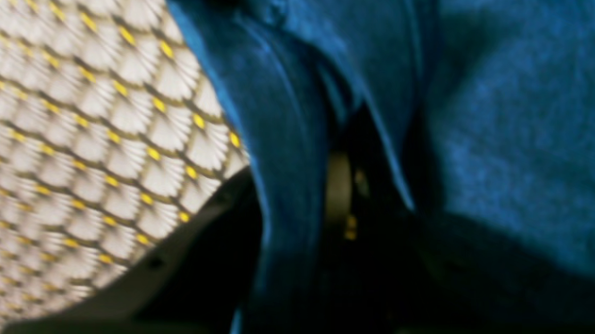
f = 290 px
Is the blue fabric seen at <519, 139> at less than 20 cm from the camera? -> Yes
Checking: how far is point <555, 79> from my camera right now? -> 7.7 cm
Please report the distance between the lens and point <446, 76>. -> 8.8 cm
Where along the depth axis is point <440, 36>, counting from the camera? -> 8.6 cm
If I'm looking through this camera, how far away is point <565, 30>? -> 7.5 cm
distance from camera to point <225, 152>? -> 13.7 cm
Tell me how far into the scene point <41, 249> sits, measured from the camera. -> 21.5 cm
